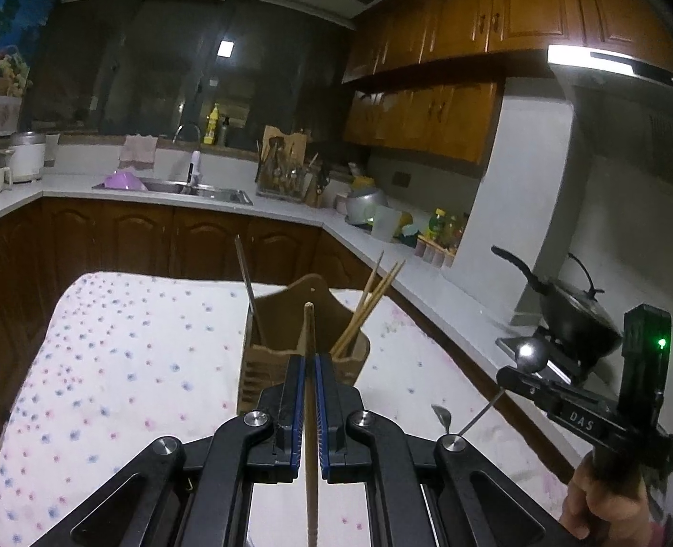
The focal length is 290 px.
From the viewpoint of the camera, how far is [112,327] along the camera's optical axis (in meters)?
0.38

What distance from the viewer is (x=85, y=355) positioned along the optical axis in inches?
11.97

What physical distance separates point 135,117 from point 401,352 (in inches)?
79.19

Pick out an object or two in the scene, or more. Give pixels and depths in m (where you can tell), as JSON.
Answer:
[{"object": "wooden holder", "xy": [301, 350]}, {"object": "wooden chopstick", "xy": [310, 432]}, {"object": "chopsticks", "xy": [368, 302], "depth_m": 0.379}]

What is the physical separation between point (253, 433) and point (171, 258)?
137.7cm

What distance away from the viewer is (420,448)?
7.0 centimetres

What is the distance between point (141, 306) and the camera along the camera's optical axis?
1.540 ft

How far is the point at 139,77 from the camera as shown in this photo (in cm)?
128.5

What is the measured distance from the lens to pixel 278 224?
1.38 meters

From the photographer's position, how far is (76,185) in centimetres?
98.3

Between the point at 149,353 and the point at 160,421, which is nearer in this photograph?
the point at 160,421

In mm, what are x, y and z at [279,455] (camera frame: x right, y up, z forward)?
(-13, -45, 62)

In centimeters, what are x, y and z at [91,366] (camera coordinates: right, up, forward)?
(-34.3, -13.0, 29.3)

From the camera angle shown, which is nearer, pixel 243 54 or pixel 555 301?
pixel 555 301

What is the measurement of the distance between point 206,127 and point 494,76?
156.7cm

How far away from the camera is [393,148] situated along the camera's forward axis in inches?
58.34

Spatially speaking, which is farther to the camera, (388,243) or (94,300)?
(388,243)

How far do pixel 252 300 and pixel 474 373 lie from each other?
20.98 inches
